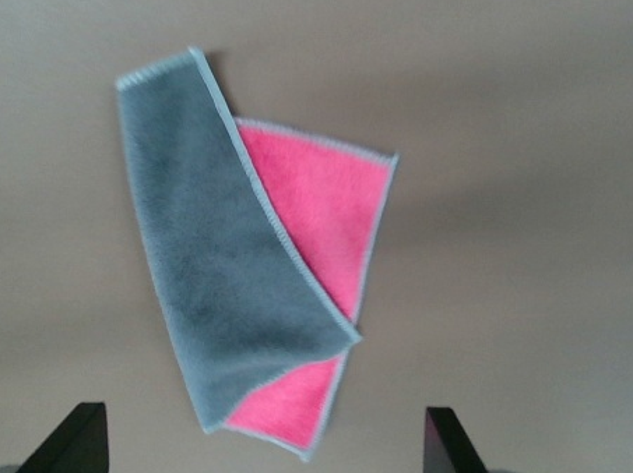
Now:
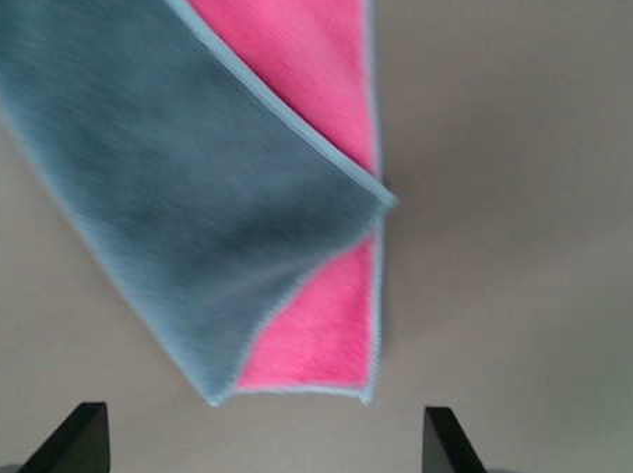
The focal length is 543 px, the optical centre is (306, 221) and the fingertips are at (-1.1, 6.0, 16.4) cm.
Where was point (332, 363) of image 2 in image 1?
[290, 427]
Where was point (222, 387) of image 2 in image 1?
[215, 422]
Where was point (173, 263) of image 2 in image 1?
[211, 343]
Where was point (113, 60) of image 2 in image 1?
[216, 222]
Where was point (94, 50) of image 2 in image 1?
[207, 215]
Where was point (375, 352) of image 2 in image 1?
[319, 430]
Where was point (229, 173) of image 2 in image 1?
[262, 297]
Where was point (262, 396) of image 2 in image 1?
[238, 435]
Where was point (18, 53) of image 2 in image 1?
[165, 212]
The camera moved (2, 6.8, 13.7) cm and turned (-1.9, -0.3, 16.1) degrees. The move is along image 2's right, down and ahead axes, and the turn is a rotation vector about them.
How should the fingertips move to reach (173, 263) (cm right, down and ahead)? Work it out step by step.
Same point in image 1: (211, 343)
Lens distortion: small
Without the rotation = (211, 343) rotated by (1.9, 0.3, -16.1) degrees = (249, 345)
Shift in y = 345 - 263 = 82 px
Pixels from centre = 345 - 221 = 124 px
Depth = (focal length * move down - pixels from centre * move ahead) / shift = (543 * 6.8 - 124 * 13.7) / 82 = (3692.4 - 1698.8) / 82 = 1993.6 / 82 = 24.3 cm
Right of the camera = (x - centre x) * depth / focal length = (173 - 306) * 24.3 / 543 = -6.0 cm
Down from the camera = (y - centre y) * depth / focal length = (263 - 221) * 24.3 / 543 = 1.9 cm
Offset = (right, down, depth) - fingertips = (-6.0, 1.9, 24.3) - (-1.1, 6.0, 16.4) = (-4.9, -4.1, 7.9) cm
Is that point where the fingertips would close? no
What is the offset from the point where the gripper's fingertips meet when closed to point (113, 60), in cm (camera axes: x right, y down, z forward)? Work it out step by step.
Same point in image 1: (216, 222)
Lens distortion: small
Without the rotation = (216, 222) rotated by (1.9, 0.3, -16.1) degrees = (220, 229)
Shift in y = 229 - 60 = 169 px
Pixels from centre = 229 - 221 = 8 px
Depth = (focal length * move down - pixels from centre * move ahead) / shift = (543 * 6.8 - 8 * 13.7) / 169 = (3692.4 - 109.6) / 169 = 3582.8 / 169 = 21.2 cm
Right of the camera = (x - centre x) * depth / focal length = (113 - 306) * 21.2 / 543 = -7.5 cm
Down from the camera = (y - centre y) * depth / focal length = (60 - 221) * 21.2 / 543 = -6.3 cm
Offset = (right, down, depth) - fingertips = (-7.5, -6.3, 21.2) - (-1.1, 6.0, 16.4) = (-6.4, -12.3, 4.8) cm
Is that point where the fingertips would close? no
